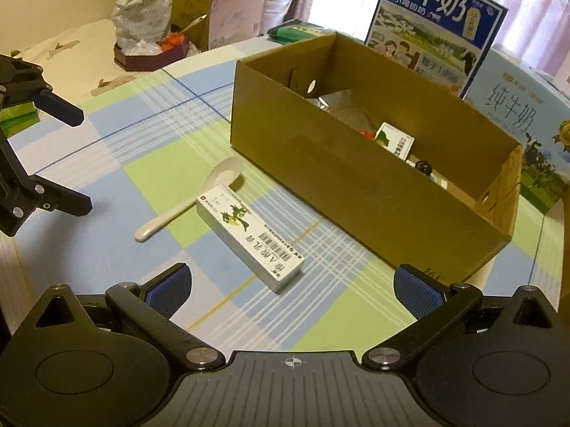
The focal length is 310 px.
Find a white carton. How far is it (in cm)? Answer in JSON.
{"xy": [273, 261], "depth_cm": 28.8}
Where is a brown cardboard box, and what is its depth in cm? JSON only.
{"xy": [380, 199], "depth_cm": 29.7}
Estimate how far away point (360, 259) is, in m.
0.341
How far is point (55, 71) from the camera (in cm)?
92.8
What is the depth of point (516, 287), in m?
0.344
